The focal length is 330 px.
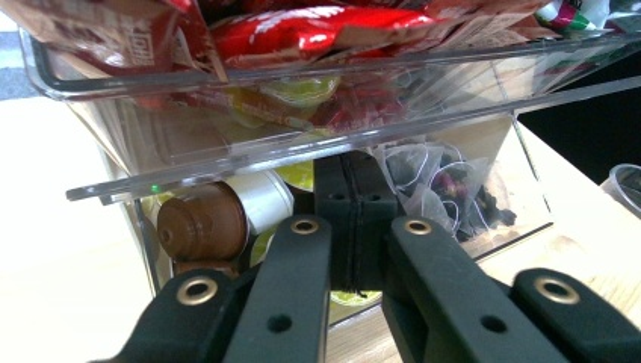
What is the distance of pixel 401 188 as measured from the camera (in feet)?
0.79

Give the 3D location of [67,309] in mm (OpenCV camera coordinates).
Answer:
(-167, 84, 215)

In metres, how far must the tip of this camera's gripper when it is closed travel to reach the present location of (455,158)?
0.19

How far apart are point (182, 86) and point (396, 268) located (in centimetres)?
6.0

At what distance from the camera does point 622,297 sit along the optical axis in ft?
0.98

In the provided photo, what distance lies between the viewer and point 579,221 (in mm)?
351

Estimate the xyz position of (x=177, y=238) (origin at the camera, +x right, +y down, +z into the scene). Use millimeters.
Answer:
(-74, 29, 169)

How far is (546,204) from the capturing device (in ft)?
0.79

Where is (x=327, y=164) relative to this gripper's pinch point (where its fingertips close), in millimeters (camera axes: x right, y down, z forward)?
(-2, -1, 3)

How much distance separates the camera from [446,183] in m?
0.26

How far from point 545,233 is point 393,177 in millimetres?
206

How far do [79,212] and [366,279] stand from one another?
0.875 feet

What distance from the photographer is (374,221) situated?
87 millimetres

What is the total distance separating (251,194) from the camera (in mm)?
191

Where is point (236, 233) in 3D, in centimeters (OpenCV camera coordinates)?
(-4.7, 2.9, 18.4)

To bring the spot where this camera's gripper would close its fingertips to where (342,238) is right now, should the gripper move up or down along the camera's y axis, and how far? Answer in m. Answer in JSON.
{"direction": "down", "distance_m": 0.020}

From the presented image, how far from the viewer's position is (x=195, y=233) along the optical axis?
0.17 m

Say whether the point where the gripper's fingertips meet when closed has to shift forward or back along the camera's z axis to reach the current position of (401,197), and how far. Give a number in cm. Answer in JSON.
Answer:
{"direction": "forward", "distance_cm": 13.2}

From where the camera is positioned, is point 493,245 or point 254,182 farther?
point 493,245

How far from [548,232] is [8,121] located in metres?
0.54

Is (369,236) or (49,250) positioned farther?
(49,250)

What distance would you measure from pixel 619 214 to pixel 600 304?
42.9 centimetres

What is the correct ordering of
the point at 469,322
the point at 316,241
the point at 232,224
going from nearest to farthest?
the point at 469,322 < the point at 316,241 < the point at 232,224

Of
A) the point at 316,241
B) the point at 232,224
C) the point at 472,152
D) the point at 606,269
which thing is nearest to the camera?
the point at 316,241

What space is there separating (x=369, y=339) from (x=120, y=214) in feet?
0.71

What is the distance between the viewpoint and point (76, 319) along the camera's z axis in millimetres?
212

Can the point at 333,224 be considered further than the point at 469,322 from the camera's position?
Yes
